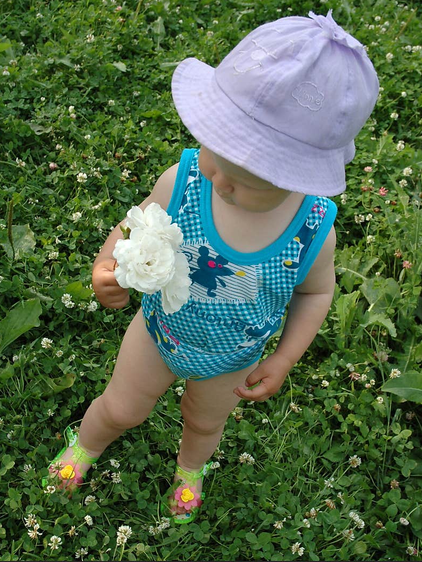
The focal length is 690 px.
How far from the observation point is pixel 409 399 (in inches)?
120

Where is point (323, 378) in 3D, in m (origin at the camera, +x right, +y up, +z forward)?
(0.52, -0.45, 3.20)

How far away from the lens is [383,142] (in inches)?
164

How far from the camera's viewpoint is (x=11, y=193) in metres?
3.30

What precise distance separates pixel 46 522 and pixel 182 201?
129cm

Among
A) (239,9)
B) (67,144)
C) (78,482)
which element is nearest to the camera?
(78,482)

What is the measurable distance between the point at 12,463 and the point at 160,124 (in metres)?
2.17

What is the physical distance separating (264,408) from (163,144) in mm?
1569

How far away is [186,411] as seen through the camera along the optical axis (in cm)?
245

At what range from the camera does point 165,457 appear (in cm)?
283

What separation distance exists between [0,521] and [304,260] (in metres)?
1.45

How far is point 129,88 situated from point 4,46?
74 cm

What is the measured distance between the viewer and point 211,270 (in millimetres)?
2006

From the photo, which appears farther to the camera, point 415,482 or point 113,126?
point 113,126

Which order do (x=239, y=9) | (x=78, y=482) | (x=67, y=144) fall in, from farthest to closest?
(x=239, y=9) > (x=67, y=144) > (x=78, y=482)

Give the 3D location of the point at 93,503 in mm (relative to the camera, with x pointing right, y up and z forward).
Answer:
(-434, -827, 2552)

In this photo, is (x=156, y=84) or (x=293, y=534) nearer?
(x=293, y=534)

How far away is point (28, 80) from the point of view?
3.72m

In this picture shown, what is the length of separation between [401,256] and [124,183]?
148 centimetres

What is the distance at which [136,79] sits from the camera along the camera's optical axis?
4181 mm

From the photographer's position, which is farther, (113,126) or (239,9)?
(239,9)

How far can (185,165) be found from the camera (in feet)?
6.64

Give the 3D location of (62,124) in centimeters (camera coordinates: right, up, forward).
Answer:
(-78, 82, 362)
